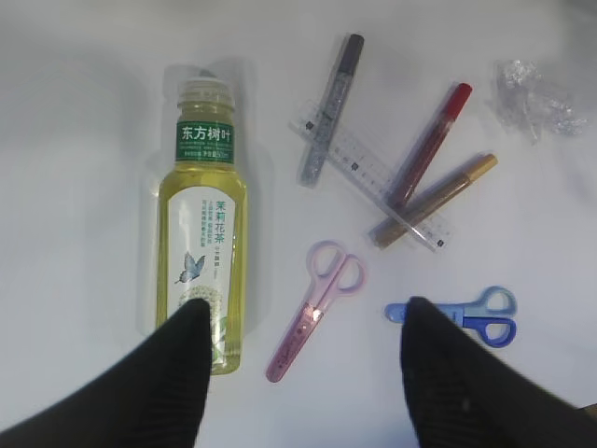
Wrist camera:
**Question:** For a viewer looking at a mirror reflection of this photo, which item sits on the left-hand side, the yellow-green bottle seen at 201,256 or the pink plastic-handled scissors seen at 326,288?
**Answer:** the pink plastic-handled scissors

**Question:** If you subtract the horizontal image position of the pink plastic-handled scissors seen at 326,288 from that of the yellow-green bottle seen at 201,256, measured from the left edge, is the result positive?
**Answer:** no

